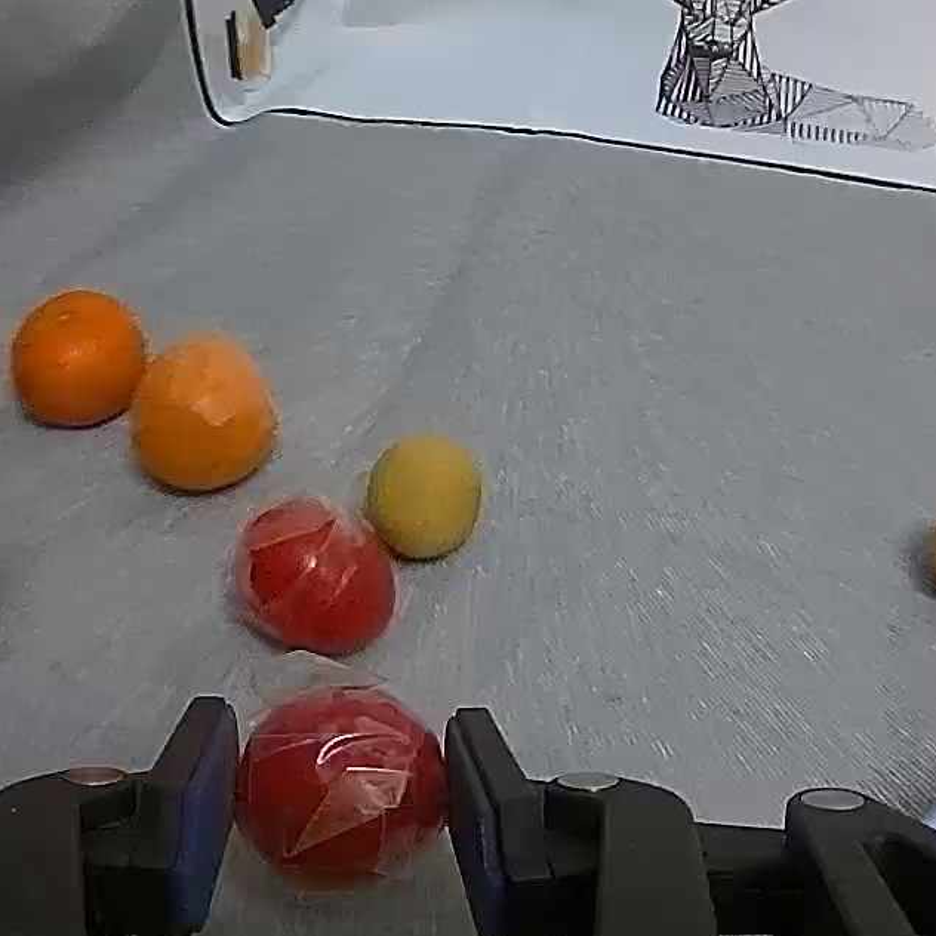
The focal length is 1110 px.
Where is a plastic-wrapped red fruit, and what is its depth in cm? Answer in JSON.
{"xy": [317, 576], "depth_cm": 21.9}
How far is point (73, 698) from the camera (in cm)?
22.4
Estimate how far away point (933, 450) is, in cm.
25.9
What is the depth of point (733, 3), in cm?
45.8
